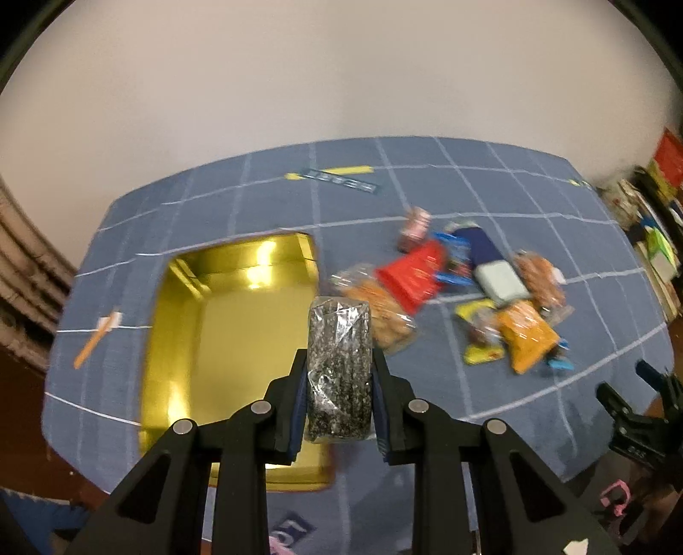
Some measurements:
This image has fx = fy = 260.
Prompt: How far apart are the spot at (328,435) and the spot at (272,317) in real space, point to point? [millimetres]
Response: 187 mm.

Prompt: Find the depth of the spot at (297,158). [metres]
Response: 0.425 m.

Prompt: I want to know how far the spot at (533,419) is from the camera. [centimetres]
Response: 18.5 cm.

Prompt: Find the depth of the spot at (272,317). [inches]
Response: 10.5 in.

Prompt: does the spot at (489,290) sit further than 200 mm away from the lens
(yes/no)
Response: Yes.

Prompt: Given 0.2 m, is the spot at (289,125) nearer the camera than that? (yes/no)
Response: No.

